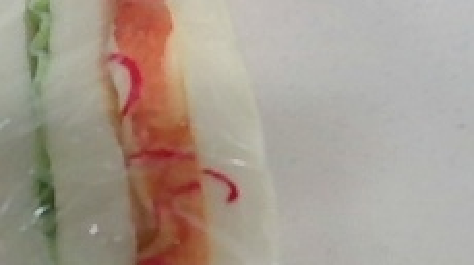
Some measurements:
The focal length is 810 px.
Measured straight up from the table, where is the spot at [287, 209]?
The spot at [287, 209] is 0.0 cm above the table.
